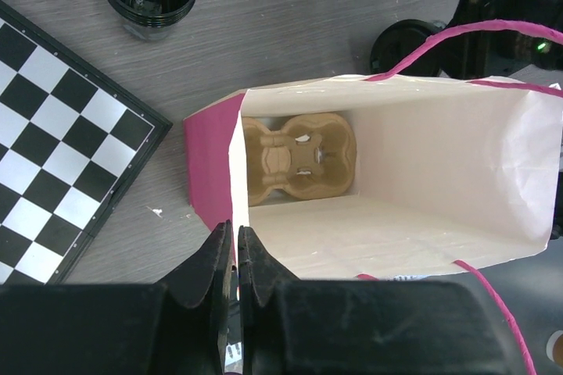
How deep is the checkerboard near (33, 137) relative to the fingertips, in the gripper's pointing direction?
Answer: Approximately 18.9 cm
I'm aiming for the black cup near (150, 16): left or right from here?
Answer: Left
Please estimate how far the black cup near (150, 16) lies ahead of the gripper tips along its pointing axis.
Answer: Approximately 22.4 cm
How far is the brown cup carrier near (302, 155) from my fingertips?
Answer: Approximately 30.0 cm
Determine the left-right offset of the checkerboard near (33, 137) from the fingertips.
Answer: 21.6 cm to the left
